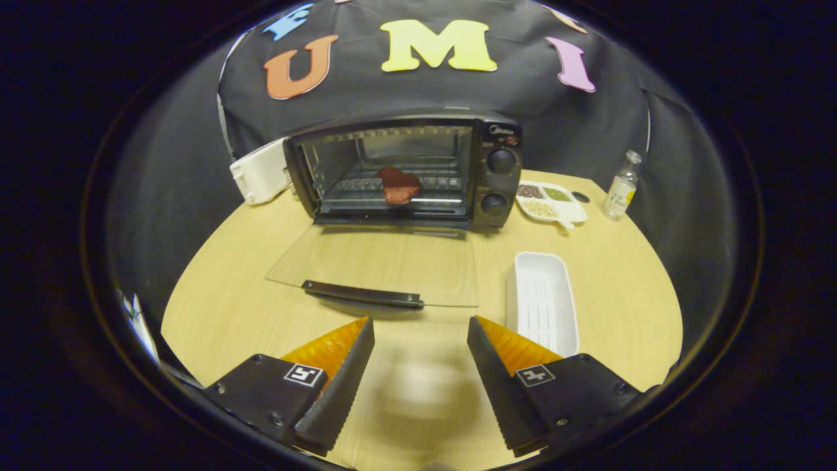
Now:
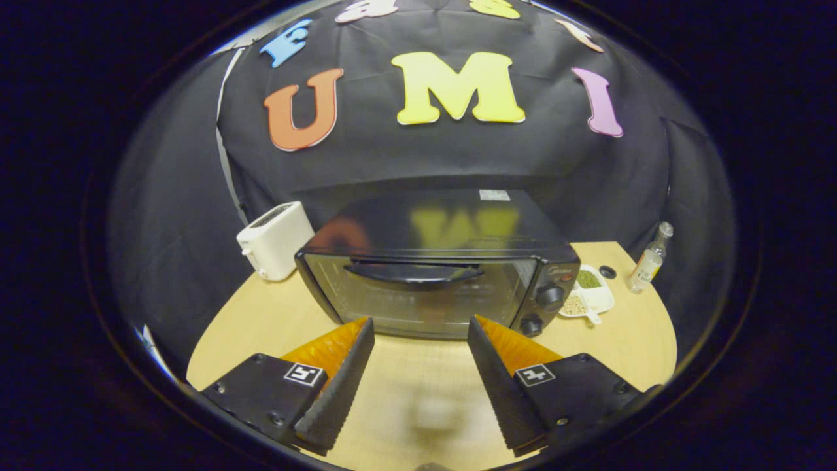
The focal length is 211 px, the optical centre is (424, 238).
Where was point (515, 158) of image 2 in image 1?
[487, 98]
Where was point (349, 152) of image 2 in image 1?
[337, 95]
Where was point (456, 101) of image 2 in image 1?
[434, 54]
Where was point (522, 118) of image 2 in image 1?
[494, 67]
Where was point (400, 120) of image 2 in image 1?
[384, 68]
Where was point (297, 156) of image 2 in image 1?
[289, 102]
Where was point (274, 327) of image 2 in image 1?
[254, 239]
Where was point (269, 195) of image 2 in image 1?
[261, 138]
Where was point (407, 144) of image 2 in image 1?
[389, 86]
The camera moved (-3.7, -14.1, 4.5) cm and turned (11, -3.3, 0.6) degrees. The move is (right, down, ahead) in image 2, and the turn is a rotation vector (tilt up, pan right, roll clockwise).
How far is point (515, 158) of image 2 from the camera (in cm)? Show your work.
In image 1: (487, 98)
Lens distortion: too large to triangulate
Depth by eye ≈ 52.1 cm
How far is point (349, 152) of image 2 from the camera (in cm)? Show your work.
In image 1: (337, 95)
Lens distortion: too large to triangulate
Depth by eye ≈ 55.4 cm
